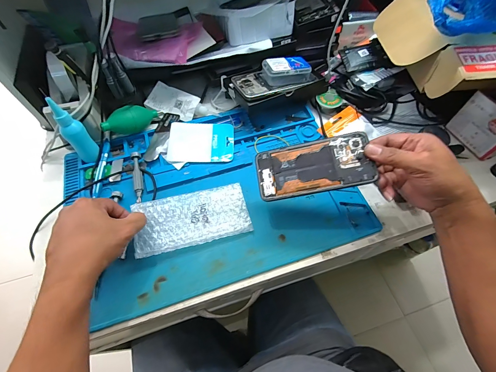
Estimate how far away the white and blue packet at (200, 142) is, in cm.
48.5
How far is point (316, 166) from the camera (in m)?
0.366
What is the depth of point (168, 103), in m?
0.517
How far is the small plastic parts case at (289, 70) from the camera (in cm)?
49.8
